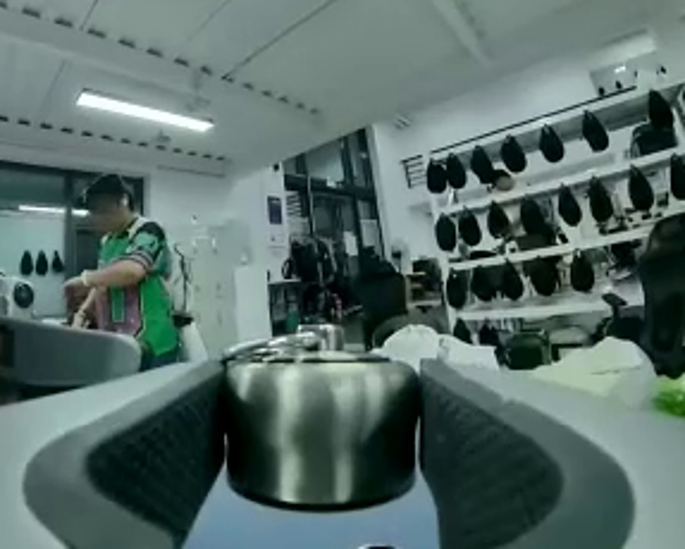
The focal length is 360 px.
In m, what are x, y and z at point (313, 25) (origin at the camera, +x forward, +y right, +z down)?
(2.191, -0.194, -1.792)

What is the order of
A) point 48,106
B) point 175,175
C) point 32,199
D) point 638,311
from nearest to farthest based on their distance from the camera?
point 638,311 < point 48,106 < point 32,199 < point 175,175

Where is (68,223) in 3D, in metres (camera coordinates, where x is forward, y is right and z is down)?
(3.534, -3.193, -0.460)

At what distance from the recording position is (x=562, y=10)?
2245 millimetres

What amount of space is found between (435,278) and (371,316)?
15.053 feet

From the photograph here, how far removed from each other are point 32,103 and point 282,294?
399.3 centimetres

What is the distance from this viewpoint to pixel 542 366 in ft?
7.539

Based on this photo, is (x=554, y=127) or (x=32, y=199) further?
(x=32, y=199)

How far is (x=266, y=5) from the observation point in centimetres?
191.7

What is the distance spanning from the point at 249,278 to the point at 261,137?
5.899 feet

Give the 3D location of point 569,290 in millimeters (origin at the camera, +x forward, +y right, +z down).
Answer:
(2253, 1511, 156)

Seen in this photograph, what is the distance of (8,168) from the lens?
2.954 m

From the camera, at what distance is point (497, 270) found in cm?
239.3

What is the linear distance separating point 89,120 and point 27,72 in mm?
1026

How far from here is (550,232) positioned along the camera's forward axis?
7.390 feet

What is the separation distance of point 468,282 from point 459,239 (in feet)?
1.031

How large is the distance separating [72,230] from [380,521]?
4545mm

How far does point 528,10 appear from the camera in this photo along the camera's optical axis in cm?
224.1

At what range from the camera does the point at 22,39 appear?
1.457 m

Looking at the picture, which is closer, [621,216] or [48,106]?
[621,216]

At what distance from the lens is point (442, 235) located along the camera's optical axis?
100.69 inches

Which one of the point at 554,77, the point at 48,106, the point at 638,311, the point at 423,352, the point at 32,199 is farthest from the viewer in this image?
the point at 554,77

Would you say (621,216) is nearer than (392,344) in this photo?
No
